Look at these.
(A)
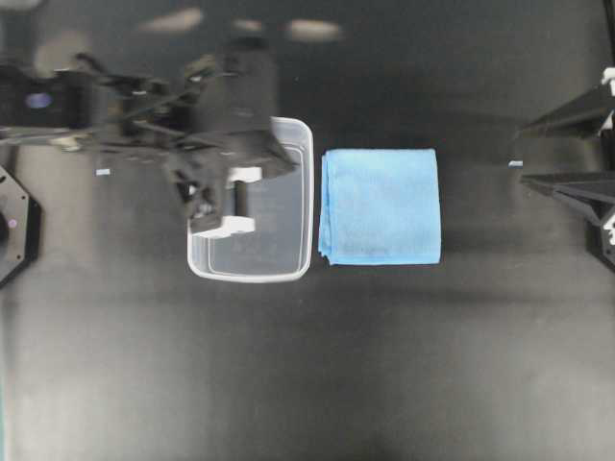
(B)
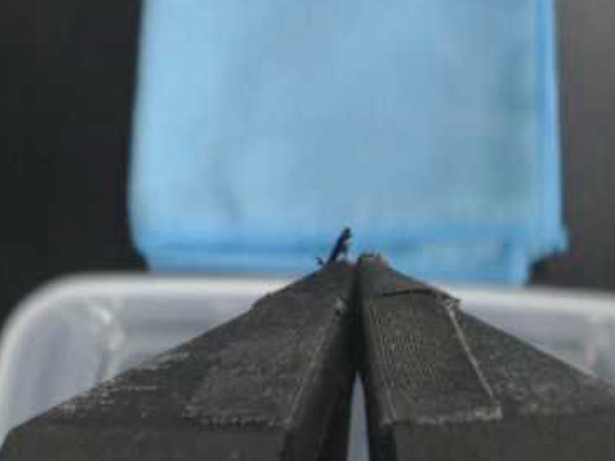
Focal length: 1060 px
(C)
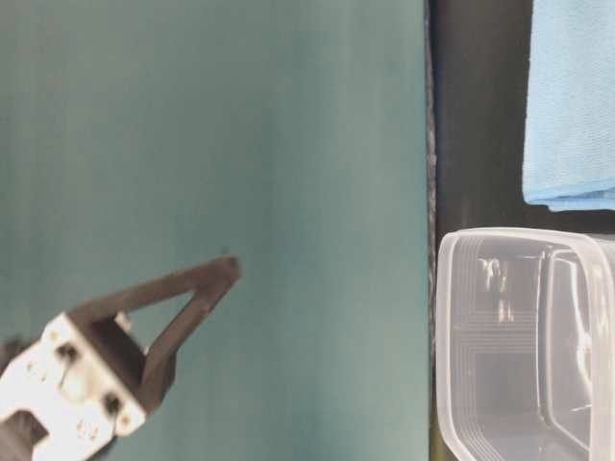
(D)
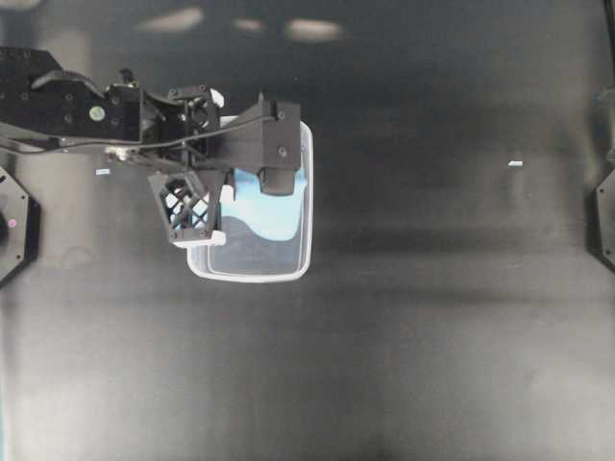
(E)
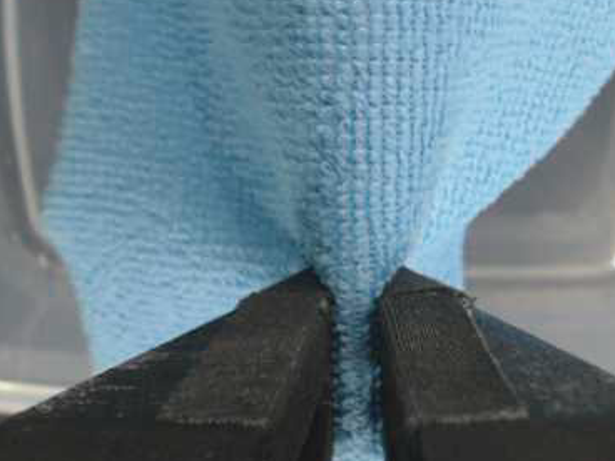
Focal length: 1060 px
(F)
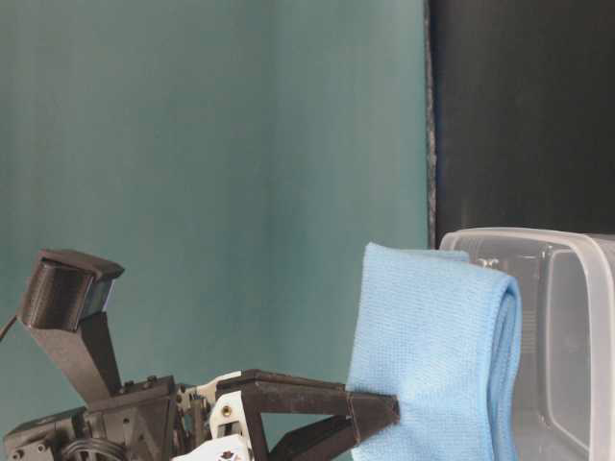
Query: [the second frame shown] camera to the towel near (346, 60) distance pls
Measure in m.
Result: 0.387
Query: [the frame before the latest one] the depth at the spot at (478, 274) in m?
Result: 0.285
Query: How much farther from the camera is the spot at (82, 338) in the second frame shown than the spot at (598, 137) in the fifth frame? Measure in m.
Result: 0.077
